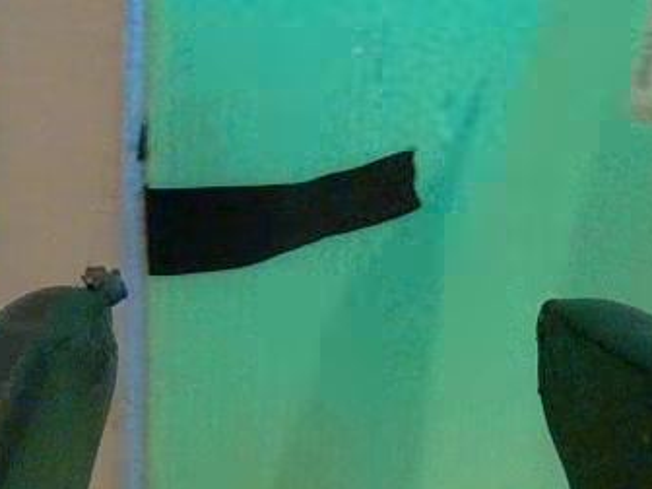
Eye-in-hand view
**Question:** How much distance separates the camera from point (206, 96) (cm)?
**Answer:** approximately 15 cm

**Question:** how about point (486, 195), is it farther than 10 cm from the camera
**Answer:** yes

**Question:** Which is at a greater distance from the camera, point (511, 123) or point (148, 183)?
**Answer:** point (511, 123)

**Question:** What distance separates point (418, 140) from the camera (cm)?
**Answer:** approximately 18 cm

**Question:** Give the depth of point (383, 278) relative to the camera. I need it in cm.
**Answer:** approximately 19 cm

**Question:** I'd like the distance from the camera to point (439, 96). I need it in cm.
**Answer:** approximately 18 cm

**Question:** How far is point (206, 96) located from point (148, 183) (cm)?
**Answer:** approximately 2 cm

